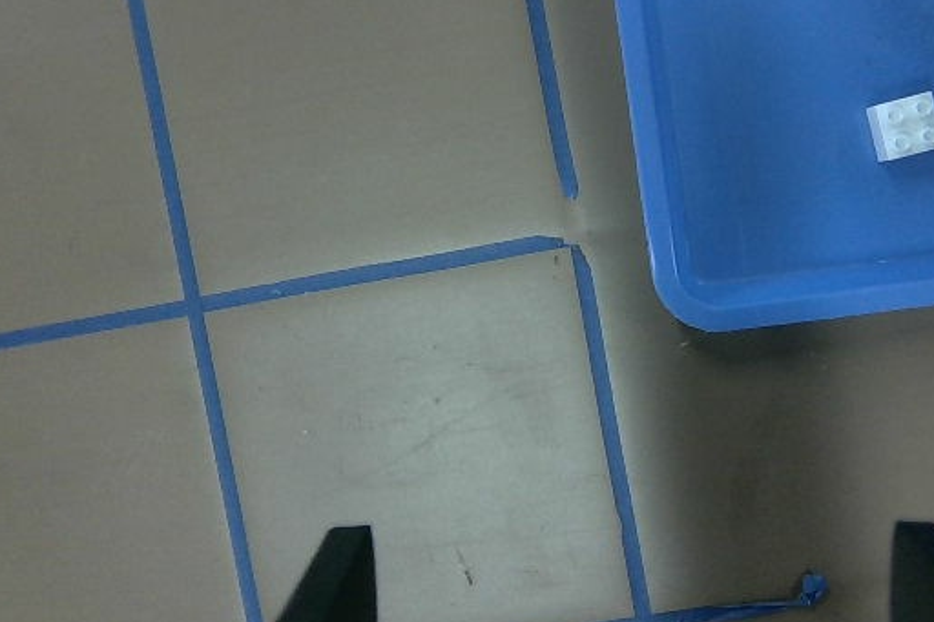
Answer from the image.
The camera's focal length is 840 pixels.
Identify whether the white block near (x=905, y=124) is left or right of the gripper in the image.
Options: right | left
right
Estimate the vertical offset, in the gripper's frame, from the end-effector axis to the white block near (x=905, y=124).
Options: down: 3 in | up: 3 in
up: 3 in
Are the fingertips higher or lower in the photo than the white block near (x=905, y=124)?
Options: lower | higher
lower
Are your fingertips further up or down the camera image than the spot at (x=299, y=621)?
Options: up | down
up
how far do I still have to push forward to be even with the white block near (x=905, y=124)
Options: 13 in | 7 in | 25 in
13 in
